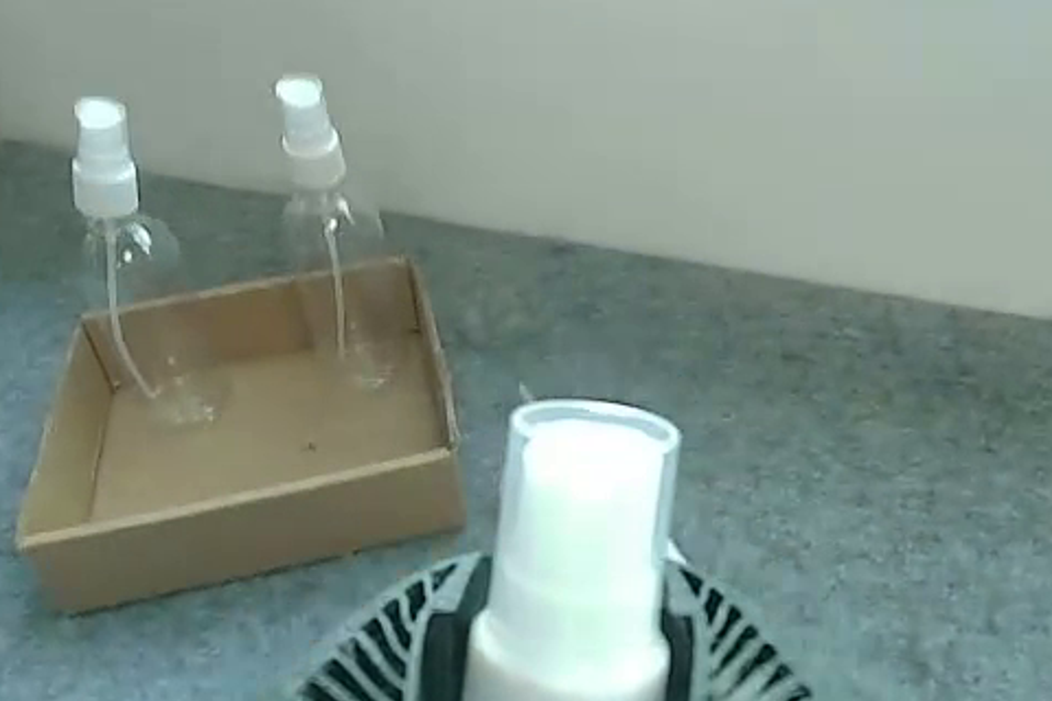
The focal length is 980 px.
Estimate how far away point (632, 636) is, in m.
0.112
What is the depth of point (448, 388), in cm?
39.0
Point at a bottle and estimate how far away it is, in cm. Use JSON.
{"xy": [130, 246], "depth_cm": 39.5}
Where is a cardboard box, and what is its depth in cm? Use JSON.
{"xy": [145, 491], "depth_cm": 41.2}
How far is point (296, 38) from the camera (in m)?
0.545
